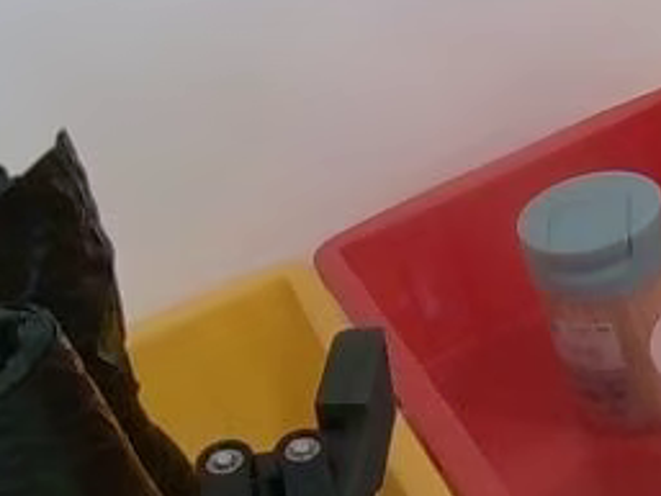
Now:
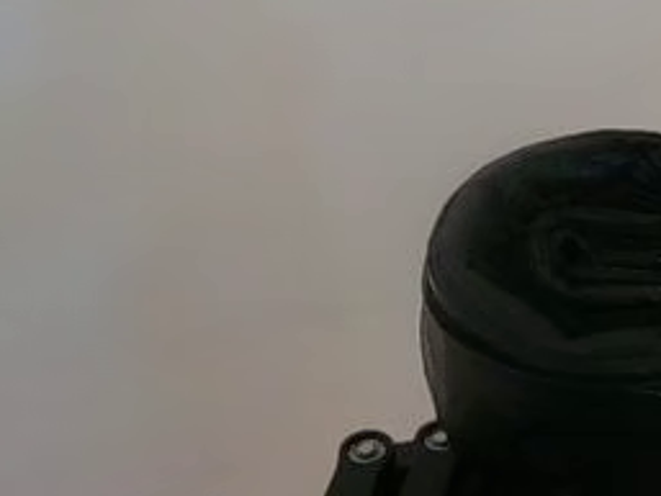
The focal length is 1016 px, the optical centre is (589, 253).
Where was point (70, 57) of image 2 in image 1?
out of view
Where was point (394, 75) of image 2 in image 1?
out of view
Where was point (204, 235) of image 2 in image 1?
out of view
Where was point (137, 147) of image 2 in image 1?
out of view
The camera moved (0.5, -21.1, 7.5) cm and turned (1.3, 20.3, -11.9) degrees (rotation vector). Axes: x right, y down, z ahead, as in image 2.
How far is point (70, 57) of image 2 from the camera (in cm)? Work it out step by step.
Same point in image 1: out of view, so can't triangulate
Depth by eye ≈ 28.7 cm
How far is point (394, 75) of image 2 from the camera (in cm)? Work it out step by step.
Same point in image 1: out of view, so can't triangulate
Depth by eye ≈ 36.1 cm
